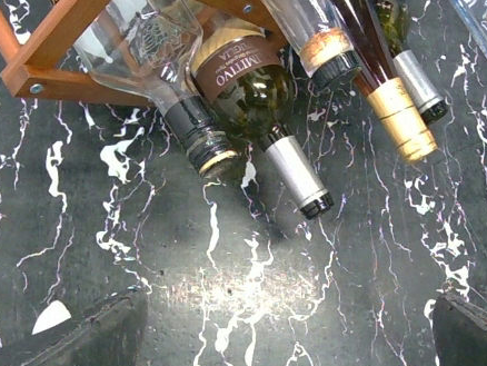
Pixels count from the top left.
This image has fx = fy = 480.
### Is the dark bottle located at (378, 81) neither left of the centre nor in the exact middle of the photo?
yes

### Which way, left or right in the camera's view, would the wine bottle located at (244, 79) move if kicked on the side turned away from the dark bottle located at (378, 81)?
right

